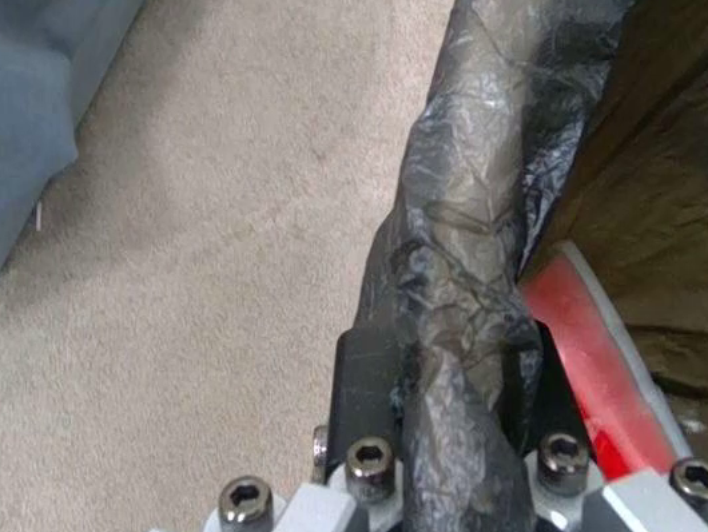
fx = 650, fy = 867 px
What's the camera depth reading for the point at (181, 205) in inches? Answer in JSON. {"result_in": 24.4}
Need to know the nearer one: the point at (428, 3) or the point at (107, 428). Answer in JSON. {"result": "point at (107, 428)"}
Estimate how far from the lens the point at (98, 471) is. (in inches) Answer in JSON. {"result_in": 20.2}
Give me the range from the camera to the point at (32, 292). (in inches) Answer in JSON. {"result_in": 23.0}
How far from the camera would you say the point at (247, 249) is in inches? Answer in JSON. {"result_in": 23.6}
